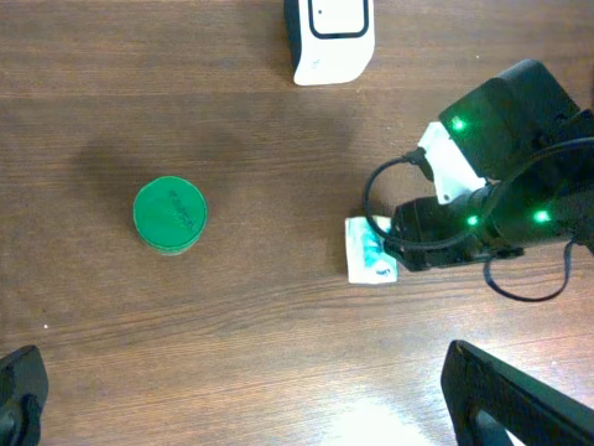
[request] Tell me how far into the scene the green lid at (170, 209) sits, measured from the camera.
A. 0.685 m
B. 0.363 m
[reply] B
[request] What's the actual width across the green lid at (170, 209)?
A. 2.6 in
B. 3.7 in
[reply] A
